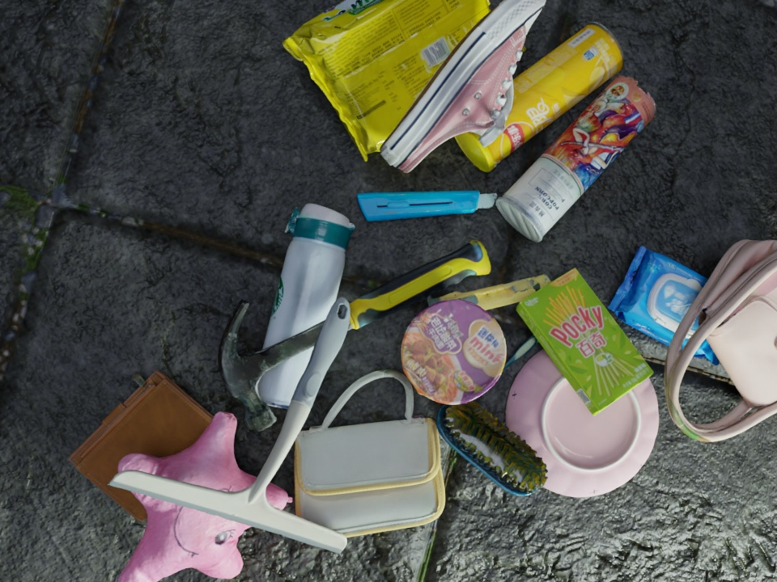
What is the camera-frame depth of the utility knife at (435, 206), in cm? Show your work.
Opposite edges: (359, 206), (495, 204)
Physical size parallel to the image plane ≈ 16.0 cm
Size in the image = √((495 - 359)² + (206 - 204)²) = 136 px
Focal length ≈ 740 px
Depth = focal length · physical size / size in the image = 740 · 16.0 / 136 = 87.1 cm
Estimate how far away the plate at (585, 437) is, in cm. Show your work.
Opposite edges: (505, 423), (659, 423)
Physical size parallel to the image plane ≈ 18.3 cm
Size in the image = 659 - 505 = 154 px
Depth = focal length · physical size / size in the image = 740 · 18.3 / 154 = 87.9 cm
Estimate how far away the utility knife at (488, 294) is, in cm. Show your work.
Opposite edges: (428, 304), (549, 281)
Physical size parallel to the image plane ≈ 14.7 cm
Size in the image = √((549 - 428)² + (304 - 281)²) = 123 px
Depth = focal length · physical size / size in the image = 740 · 14.7 / 123 = 88.4 cm
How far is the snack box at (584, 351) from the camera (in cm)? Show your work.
Opposite edges: (544, 285), (624, 394)
Physical size parallel to the image plane ≈ 15.7 cm
Size in the image = √((624 - 544)² + (394 - 285)²) = 135 px
Depth = focal length · physical size / size in the image = 740 · 15.7 / 135 = 86.1 cm
